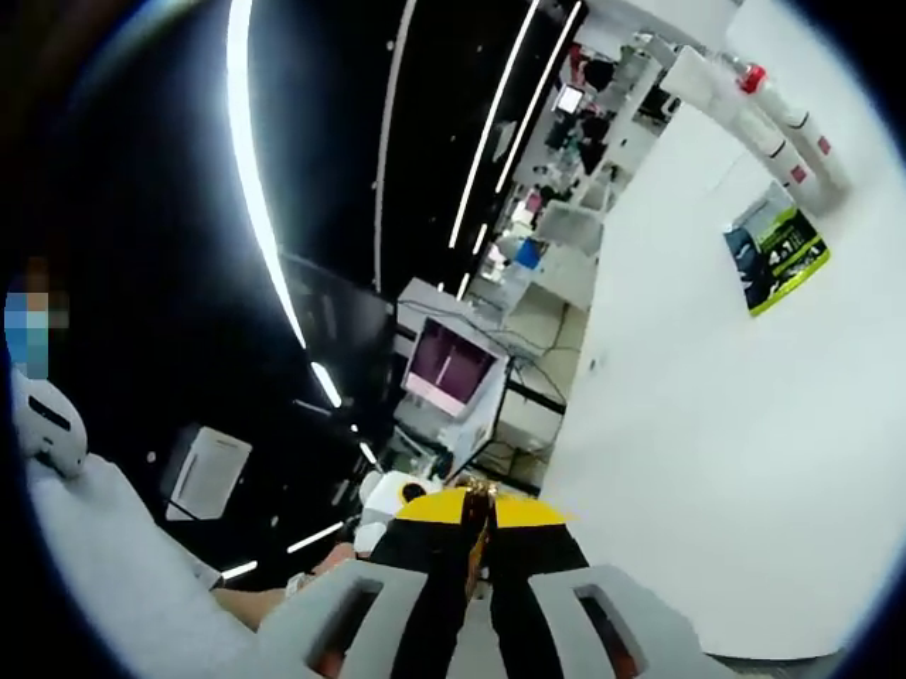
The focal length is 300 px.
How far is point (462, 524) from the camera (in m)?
0.081
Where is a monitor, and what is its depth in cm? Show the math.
Position in the image: (448, 371)
Opposite edges: (414, 352), (478, 387)
Span in pixels = √((478 − 414)² + (387 − 352)²) = 73 px
Actual span ≈ 21.1 cm
Depth = focal length × actual span ÷ span in pixels = 300 × 21.1 ÷ 73 = 86.7 cm
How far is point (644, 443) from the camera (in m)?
0.296
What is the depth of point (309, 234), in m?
2.352
